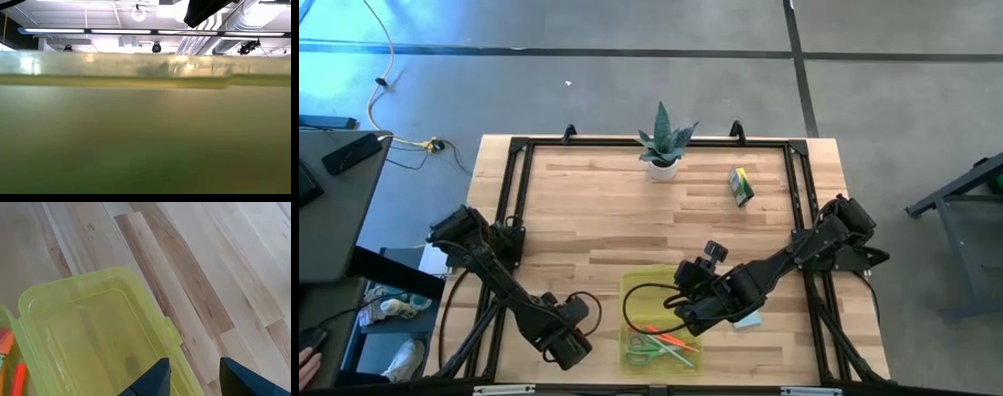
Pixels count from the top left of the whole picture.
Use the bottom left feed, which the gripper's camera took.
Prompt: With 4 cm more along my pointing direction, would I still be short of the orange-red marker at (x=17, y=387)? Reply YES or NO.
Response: YES

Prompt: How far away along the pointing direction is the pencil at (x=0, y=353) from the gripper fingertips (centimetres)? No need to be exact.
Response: Approximately 12 cm.

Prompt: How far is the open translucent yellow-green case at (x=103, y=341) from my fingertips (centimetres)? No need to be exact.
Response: Looks like 20 cm.

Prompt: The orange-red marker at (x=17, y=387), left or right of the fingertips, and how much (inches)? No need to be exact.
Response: About 7 in left.

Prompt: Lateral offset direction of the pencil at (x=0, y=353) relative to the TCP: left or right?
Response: The pencil at (x=0, y=353)? left.

